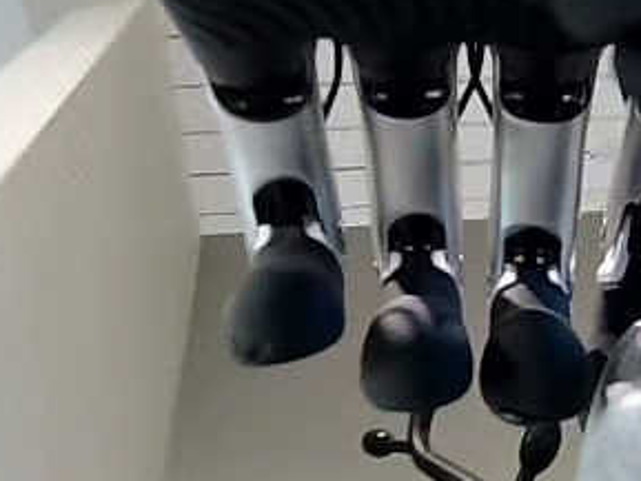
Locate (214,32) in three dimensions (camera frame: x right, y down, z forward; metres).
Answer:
(-0.014, -0.028, 0.106)

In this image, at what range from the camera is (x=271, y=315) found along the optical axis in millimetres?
137

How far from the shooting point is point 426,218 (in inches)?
6.23

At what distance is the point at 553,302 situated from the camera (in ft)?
0.477

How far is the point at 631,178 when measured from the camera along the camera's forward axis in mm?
151

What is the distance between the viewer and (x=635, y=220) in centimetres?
15.2

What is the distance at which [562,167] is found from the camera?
0.140m

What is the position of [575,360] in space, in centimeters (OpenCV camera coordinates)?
(5.1, 2.4, 13.1)

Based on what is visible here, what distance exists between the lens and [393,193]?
15.6 centimetres

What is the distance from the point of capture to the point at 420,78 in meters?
0.139

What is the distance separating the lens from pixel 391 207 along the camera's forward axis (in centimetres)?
15.9
